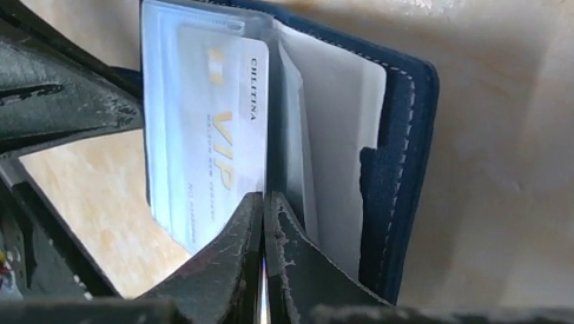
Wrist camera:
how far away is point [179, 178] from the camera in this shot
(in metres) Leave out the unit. 0.195
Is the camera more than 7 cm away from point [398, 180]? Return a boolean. true
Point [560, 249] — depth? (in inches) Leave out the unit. 4.5
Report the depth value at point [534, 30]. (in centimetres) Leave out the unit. 10.5
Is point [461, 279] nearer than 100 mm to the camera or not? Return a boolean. false
